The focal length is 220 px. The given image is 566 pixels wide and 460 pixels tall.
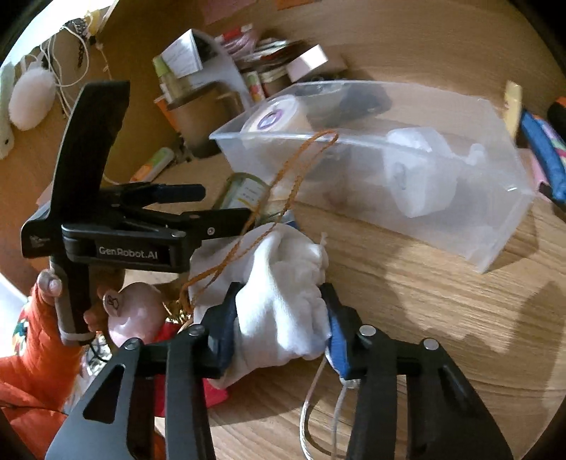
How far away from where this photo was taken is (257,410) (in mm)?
99

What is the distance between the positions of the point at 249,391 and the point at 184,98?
14.60 inches

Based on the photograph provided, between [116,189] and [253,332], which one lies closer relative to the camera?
[253,332]

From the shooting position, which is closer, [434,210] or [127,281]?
[434,210]

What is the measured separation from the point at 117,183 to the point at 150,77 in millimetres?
243

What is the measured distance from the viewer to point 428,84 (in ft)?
0.709

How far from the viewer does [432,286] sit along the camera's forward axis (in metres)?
0.116

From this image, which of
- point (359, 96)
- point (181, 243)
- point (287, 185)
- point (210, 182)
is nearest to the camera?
point (181, 243)

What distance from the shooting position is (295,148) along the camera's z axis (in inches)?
5.72

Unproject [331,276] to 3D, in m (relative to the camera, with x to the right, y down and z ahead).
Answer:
(0.036, 0.028, 0.145)

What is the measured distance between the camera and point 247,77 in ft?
0.891

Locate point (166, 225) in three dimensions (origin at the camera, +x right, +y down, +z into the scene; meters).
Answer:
(-0.062, -0.006, 0.109)

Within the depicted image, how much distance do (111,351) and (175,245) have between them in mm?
169

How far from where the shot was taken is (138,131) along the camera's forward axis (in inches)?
13.75

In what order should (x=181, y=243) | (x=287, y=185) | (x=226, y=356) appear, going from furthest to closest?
(x=287, y=185)
(x=181, y=243)
(x=226, y=356)

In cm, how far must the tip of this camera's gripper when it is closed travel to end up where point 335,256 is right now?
5.2

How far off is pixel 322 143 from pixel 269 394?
0.156m

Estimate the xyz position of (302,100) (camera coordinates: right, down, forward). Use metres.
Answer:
(0.033, -0.195, 0.270)

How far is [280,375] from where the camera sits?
0.111 m

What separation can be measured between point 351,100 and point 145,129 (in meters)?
0.400

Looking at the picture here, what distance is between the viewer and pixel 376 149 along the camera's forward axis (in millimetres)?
106

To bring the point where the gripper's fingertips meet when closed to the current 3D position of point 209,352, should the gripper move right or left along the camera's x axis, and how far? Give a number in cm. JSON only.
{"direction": "left", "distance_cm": 2.7}

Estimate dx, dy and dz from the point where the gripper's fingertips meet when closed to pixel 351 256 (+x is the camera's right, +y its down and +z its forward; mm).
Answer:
(50, -22, 22)

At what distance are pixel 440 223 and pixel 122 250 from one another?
18.3cm

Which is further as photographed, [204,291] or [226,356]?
[204,291]

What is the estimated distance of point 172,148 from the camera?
416mm

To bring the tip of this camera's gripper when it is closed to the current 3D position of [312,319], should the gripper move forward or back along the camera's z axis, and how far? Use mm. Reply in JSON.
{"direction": "back", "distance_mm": 39}
